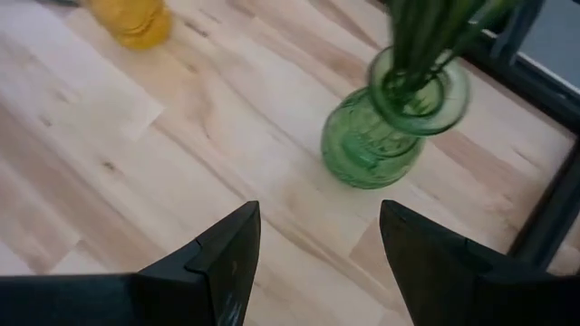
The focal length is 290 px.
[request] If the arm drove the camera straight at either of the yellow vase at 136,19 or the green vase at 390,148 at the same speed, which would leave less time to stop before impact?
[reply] the green vase
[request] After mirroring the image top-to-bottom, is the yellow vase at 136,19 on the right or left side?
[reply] left
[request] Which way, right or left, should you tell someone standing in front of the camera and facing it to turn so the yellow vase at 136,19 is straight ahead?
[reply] right
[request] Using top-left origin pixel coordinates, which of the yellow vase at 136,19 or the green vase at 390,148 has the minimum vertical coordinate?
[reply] the yellow vase
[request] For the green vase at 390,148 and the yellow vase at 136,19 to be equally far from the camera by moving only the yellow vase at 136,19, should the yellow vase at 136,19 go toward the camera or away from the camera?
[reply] toward the camera
